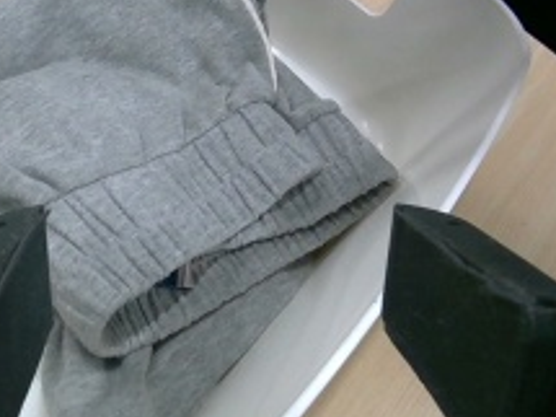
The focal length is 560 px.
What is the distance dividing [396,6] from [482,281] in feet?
0.78

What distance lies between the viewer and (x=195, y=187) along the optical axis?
21.9cm

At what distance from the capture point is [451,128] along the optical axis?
0.888 ft

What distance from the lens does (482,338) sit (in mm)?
80

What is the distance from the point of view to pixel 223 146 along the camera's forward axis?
234 millimetres

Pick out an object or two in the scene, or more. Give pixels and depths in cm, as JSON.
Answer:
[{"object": "grey sweatpants", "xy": [146, 151], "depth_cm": 21.5}, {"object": "white tub", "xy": [427, 34], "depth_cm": 28.7}]

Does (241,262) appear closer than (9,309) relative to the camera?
No

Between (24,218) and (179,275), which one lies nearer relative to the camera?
(24,218)

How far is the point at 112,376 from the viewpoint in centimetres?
17.7

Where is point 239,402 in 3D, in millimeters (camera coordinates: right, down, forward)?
(-13, 63, 182)

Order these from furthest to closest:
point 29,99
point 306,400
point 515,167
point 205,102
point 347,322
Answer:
1. point 515,167
2. point 205,102
3. point 29,99
4. point 347,322
5. point 306,400

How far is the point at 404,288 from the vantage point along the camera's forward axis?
97mm

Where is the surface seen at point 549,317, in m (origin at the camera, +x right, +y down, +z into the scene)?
(0.031, 0.013, 0.071)

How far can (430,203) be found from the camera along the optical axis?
7.98 inches

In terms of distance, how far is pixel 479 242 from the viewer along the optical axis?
3.52 inches

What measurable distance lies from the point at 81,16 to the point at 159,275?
13.5 cm

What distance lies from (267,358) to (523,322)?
0.455ft

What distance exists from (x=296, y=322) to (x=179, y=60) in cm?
13.1
